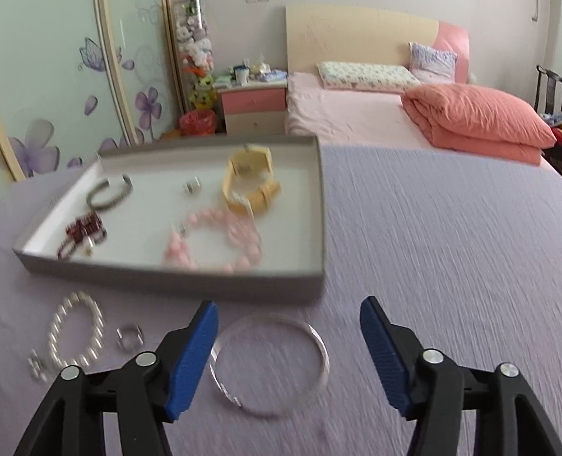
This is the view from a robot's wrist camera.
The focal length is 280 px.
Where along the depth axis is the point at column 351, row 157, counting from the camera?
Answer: 33.8cm.
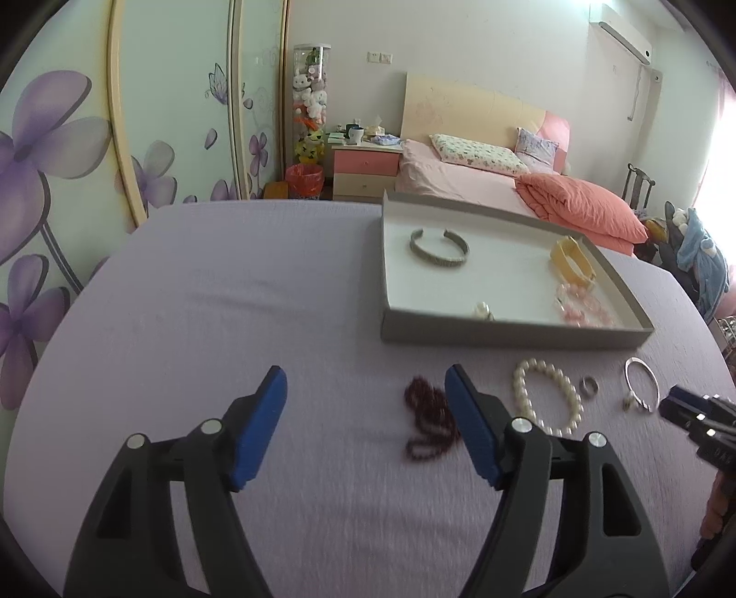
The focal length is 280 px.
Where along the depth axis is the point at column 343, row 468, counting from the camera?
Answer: 14.1cm.
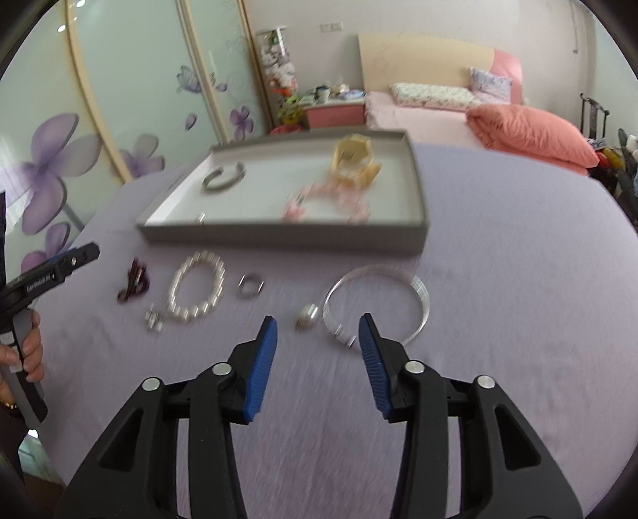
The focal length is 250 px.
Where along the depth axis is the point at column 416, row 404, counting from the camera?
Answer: 6.0cm.
